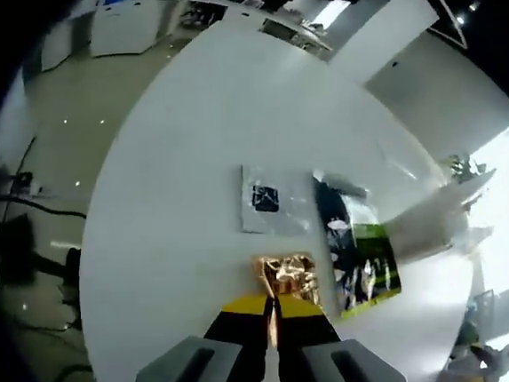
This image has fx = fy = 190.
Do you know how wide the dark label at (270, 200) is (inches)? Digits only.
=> 1.0
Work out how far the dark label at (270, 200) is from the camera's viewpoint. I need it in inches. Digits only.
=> 6.4
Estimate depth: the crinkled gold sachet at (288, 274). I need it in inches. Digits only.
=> 5.3
